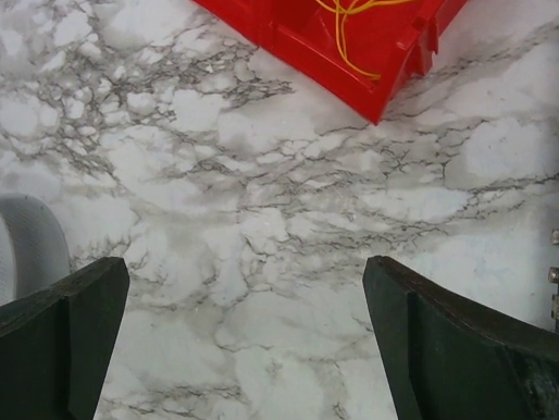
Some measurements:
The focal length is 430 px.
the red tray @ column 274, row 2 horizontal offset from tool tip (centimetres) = 1.7 to the right
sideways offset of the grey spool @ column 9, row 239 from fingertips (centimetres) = 23.4 to the left
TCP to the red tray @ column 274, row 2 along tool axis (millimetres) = 238
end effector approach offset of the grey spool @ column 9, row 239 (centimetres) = 16.1
